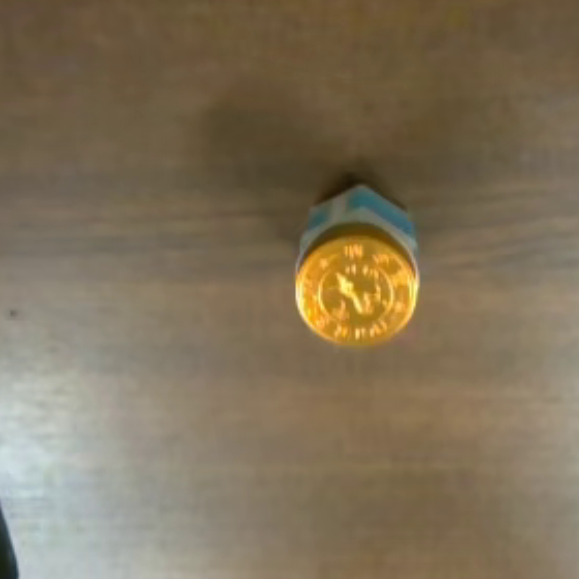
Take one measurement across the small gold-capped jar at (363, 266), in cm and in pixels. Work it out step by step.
Physical size ≈ 3.8 cm
Edges: (296, 266), (416, 266)
Size in pixels = 416 - 296 = 120 px
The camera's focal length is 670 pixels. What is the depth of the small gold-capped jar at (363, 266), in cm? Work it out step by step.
Depth = focal length * physical size / size in pixels = 670 * 3.8 / 120 = 21.2 cm
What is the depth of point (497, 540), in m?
0.322
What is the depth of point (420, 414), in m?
0.295
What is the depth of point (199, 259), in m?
0.270
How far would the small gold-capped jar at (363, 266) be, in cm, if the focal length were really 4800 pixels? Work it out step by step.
Depth = focal length * physical size / size in pixels = 4800 * 3.8 / 120 = 152.0 cm
